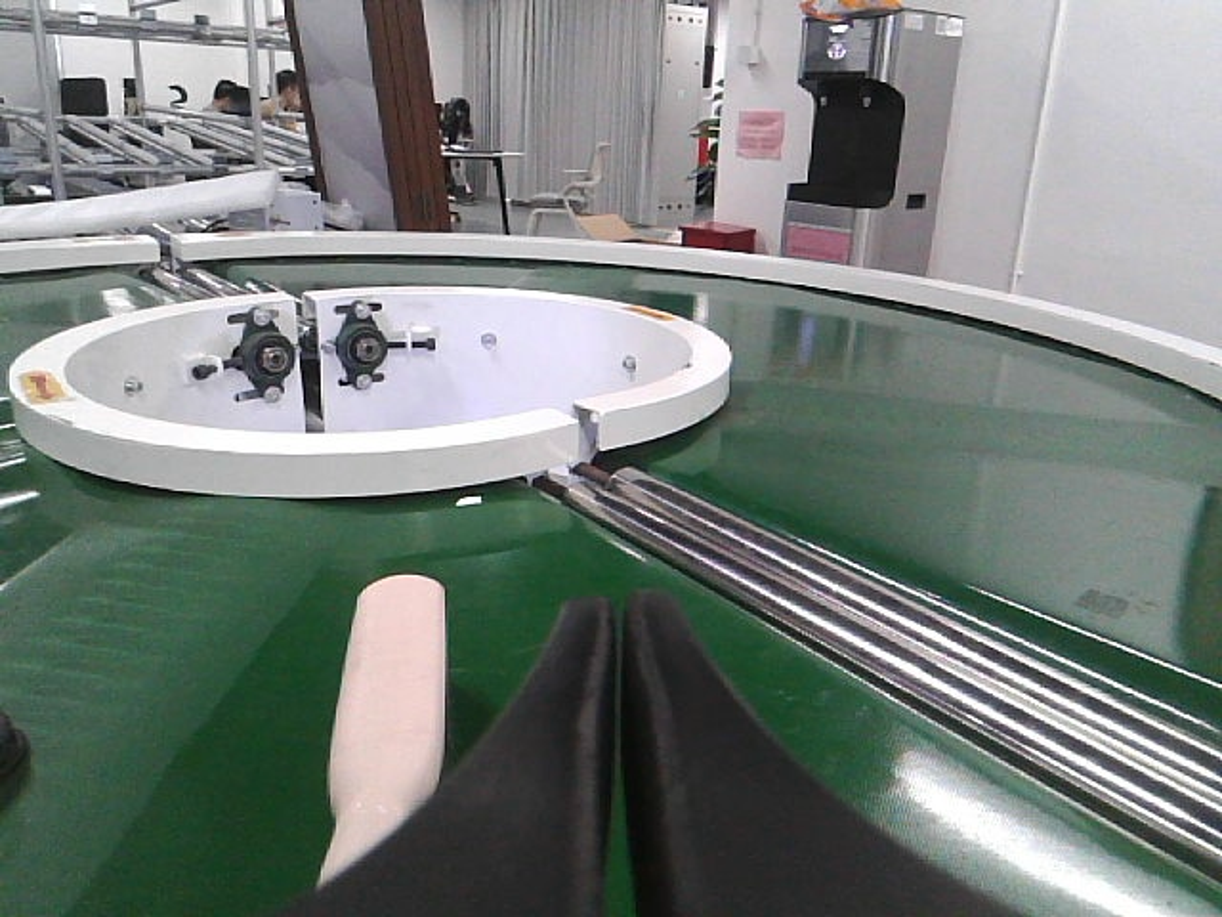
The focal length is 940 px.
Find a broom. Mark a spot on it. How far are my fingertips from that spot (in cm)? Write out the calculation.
Where the fingertips would meet: at (614, 662), depth ~ 12.0 cm
Broom: at (386, 707), depth ~ 32.8 cm
Forward = object depth - fingertip depth = 32.8 - 12.0 = 20.8 cm
Right of the fingertips ~ -7.9 cm
Down from the fingertips ~ 6.7 cm
Distance = sqrt(forward**2 + right**2 + down**2) = sqrt(20.8**2 + (-7.9)**2 + 6.7**2) = 23.2 cm
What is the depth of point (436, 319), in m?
1.165
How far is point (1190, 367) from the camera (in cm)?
101.2
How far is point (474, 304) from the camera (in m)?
1.168
